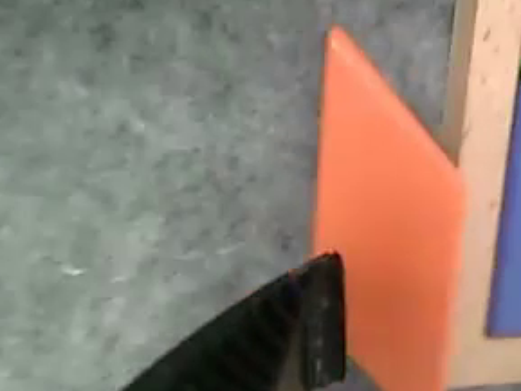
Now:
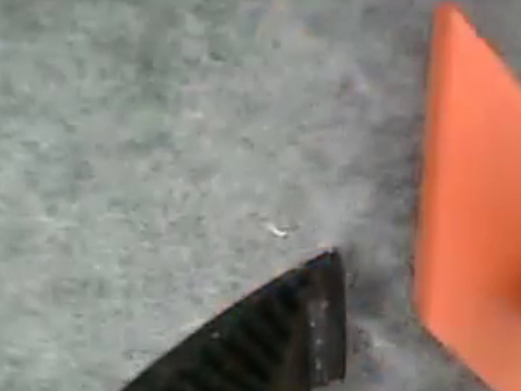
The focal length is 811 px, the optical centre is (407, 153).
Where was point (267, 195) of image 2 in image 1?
[58, 240]
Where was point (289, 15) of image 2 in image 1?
[58, 68]
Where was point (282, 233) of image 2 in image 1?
[77, 275]
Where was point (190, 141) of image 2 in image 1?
out of view
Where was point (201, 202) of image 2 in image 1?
out of view
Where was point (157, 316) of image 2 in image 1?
out of view
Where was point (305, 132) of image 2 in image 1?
[88, 175]
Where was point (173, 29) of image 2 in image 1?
out of view
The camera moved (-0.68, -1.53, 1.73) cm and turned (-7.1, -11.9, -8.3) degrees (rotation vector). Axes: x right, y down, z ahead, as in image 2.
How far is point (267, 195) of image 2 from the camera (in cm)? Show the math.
In image 1: (58, 240)
Lens distortion: small
With the camera's turn undone = (58, 240) rotated by (7.1, 11.9, 8.3) degrees = (243, 101)
Disparity in y = 101 - 195 = -94 px
Pixels from centre = 101 - 153 = -52 px
Depth = (focal length × move down - pixels from centre × move ahead) / disparity = (811 × (-1.53) - (-52) × 1.73) / (-94) = (-1240.83 - (-89.96)) / (-94) = -1150.87 / (-94) = 12.2 cm
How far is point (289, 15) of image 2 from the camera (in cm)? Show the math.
In image 1: (58, 68)
Lens distortion: small
With the camera's turn undone = (58, 68) rotated by (7.1, 11.9, 8.3) degrees = (260, -63)
Disparity in y = -63 - 15 = -78 px
Pixels from centre = -63 - 153 = -216 px
Depth = (focal length × move down - pixels from centre × move ahead) / disparity = (811 × (-1.53) - (-216) × 1.73) / (-78) = (-1240.83 - (-373.68)) / (-78) = -867.15 / (-78) = 11.1 cm
